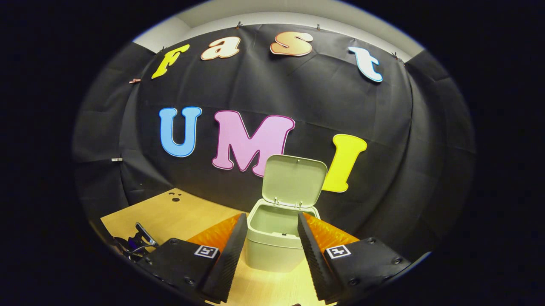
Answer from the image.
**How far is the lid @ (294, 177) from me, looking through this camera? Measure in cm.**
40.6 cm

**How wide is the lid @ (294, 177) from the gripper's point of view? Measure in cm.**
18.7 cm

